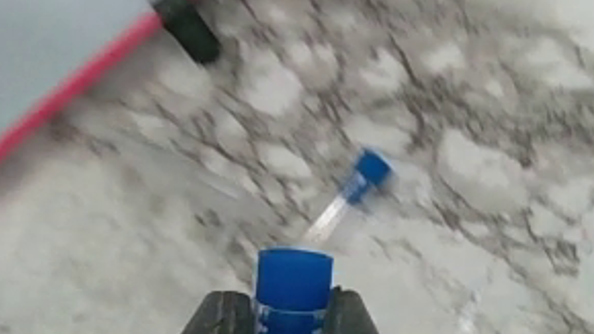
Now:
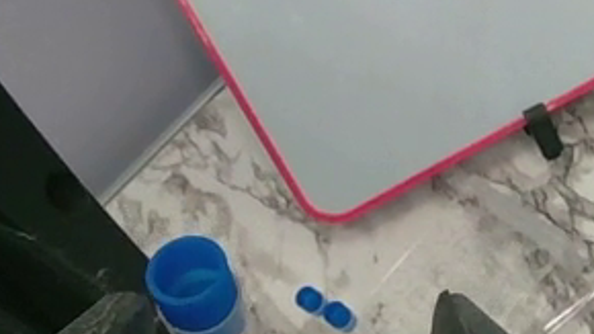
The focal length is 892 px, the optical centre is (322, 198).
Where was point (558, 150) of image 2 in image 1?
[214, 50]
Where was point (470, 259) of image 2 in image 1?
[121, 235]
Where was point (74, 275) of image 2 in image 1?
moved
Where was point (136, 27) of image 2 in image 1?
out of view
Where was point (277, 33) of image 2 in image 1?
out of view
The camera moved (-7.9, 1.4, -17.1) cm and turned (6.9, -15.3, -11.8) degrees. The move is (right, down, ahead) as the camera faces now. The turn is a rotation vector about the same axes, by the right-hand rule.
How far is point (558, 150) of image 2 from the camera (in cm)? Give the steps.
Same point in image 1: (214, 50)
Lens distortion: small
Corrected for the turn = (214, 50) rotated by (-6.9, 15.3, 11.8) degrees = (474, 164)
Shift in x = 474 - 558 = -84 px
Pixels from centre = 474 - 322 = 152 px
Depth = (focal length * move right - pixels from centre * move ahead) / shift = (892 * (-7.9) - 152 * (-17.1)) / (-84) = (-7046.8 - (-2599.2)) / (-84) = -4447.6 / (-84) = 52.9 cm
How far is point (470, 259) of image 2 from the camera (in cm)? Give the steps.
Same point in image 1: (121, 235)
Lens distortion: small
Corrected for the turn = (121, 235) rotated by (-6.9, 15.3, 11.8) degrees = (346, 324)
Shift in x = 346 - 470 = -124 px
Pixels from centre = 346 - 322 = 24 px
Depth = (focal length * move right - pixels from centre * move ahead) / shift = (892 * (-7.9) - 24 * (-17.1)) / (-124) = (-7046.8 - (-410.4)) / (-124) = -6636.4 / (-124) = 53.5 cm
